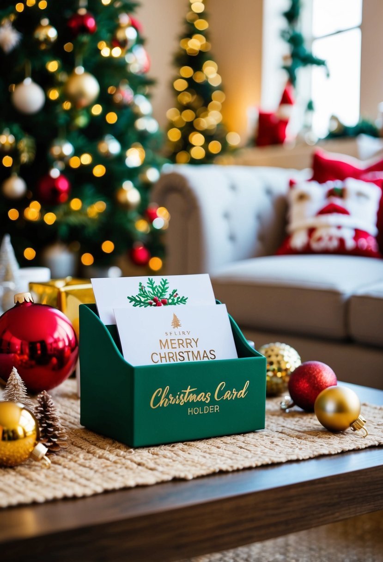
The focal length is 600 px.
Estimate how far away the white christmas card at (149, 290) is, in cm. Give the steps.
Opposite edges: (95, 303), (210, 279)
Physical size ≈ 13.8 cm
Apparent size = √((210 − 95)² + (303 − 279)²) = 117 px
Depth = focal length × physical size ÷ apparent size = 600 × 13.8 ÷ 117 = 70.8 cm
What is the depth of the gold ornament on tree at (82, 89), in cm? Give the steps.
Opposite edges: (69, 76), (95, 100)
Physical size ≈ 16.2 cm
Apparent size = √((95 − 69)² + (100 − 76)²) = 35 px
Depth = focal length × physical size ÷ apparent size = 600 × 16.2 ÷ 35 = 277.7 cm
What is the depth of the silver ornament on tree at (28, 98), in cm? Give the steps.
Opposite edges: (16, 85), (40, 110)
Physical size ≈ 15.6 cm
Apparent size = √((40 − 16)² + (110 − 85)²) = 35 px
Depth = focal length × physical size ÷ apparent size = 600 × 15.6 ÷ 35 = 267.4 cm
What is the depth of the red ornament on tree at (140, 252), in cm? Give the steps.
Opposite edges: (139, 242), (139, 265)
Physical size ≈ 12.7 cm
Apparent size = 265 − 242 = 23 px
Depth = focal length × physical size ÷ apparent size = 600 × 12.7 ÷ 23 = 331.3 cm
